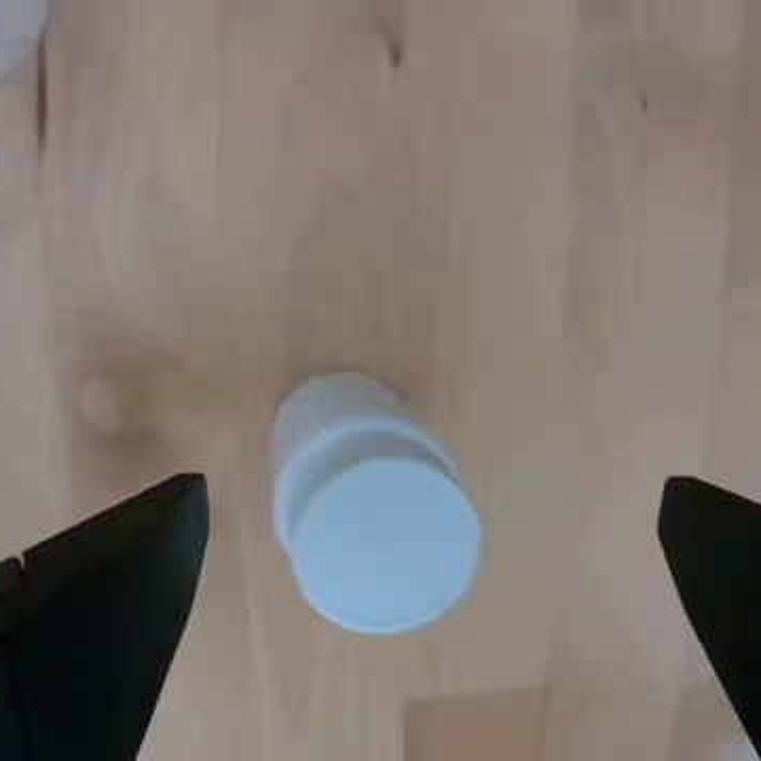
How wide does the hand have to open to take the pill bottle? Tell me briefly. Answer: I'd estimate 39 millimeters.
